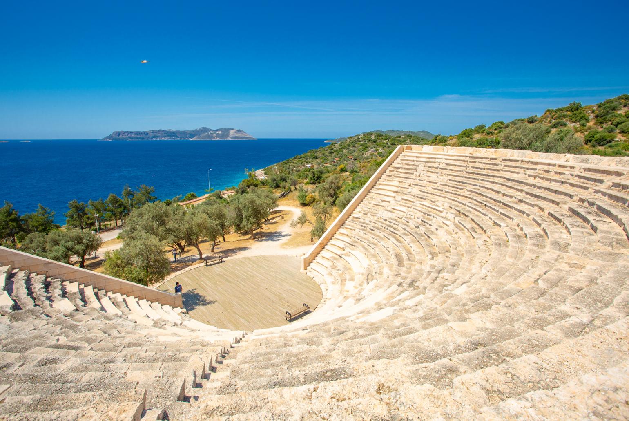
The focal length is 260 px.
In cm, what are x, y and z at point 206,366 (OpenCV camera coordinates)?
(-184, 263, 448)

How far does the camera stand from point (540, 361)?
2.89m

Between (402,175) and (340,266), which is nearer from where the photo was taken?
(340,266)

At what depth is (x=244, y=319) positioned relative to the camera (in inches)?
415

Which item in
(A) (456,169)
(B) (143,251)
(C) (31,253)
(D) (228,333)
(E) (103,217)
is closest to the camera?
(D) (228,333)

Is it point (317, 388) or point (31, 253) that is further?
point (31, 253)

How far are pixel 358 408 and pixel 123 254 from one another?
13051 millimetres

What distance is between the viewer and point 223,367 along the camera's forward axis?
4.51 metres

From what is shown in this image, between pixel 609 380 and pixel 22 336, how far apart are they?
29.9ft

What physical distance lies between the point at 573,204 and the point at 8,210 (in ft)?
161

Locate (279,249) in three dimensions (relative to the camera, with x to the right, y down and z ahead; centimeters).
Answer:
(-241, 275, 1850)

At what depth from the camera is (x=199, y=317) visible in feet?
35.3

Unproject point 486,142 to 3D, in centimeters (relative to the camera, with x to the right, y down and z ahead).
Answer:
(2123, -841, 3272)

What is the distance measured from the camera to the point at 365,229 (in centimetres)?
1416

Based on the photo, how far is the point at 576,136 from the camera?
26156 millimetres

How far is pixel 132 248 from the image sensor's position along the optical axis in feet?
39.7

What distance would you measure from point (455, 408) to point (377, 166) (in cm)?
3313

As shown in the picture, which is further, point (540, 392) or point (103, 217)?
point (103, 217)

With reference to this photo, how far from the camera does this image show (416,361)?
11.0ft

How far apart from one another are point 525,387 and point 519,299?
2.37 m

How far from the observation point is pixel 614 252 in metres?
5.36

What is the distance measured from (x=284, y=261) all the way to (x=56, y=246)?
54.8 feet

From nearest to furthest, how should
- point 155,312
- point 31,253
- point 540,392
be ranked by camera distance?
point 540,392 < point 155,312 < point 31,253
